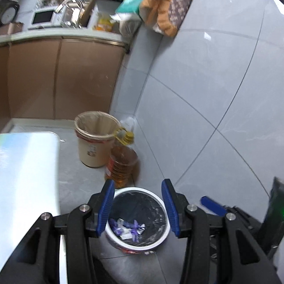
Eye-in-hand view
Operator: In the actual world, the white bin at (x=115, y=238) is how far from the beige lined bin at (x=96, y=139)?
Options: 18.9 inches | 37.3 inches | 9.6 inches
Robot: 18.9 inches
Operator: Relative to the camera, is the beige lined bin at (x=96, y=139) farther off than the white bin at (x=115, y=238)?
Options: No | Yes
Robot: Yes
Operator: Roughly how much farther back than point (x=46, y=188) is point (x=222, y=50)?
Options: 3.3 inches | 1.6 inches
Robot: 3.3 inches
